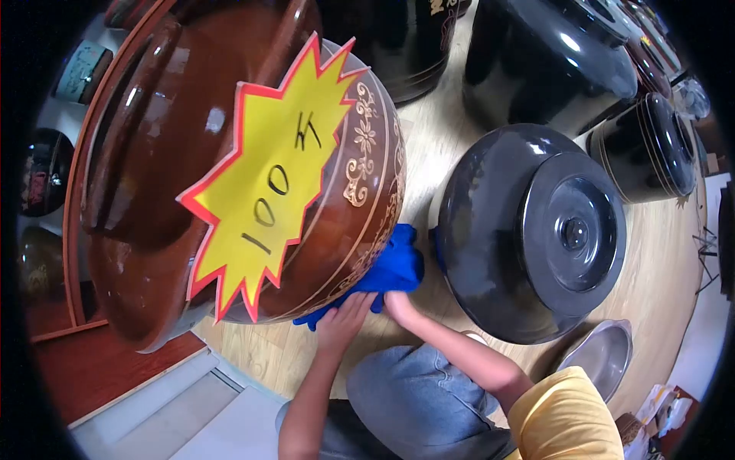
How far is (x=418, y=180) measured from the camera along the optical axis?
54.1 centimetres

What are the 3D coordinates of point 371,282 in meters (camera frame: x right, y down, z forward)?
(-0.008, 0.057, 0.330)

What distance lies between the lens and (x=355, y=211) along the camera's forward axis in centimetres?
20.7

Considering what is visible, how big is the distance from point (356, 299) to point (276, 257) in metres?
0.215

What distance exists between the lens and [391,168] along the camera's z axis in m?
0.231

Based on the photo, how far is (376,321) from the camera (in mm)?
559

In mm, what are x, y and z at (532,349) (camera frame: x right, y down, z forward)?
(431, 297, 503)

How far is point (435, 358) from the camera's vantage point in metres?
0.329

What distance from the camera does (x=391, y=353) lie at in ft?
1.032

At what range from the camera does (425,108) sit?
1.731 ft

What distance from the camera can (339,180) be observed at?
18.4 cm

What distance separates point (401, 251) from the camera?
0.351 meters

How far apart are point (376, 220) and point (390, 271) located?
122 millimetres

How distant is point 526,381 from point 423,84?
0.639 metres

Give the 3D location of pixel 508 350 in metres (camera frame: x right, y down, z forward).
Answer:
(0.356, 0.293, 0.518)
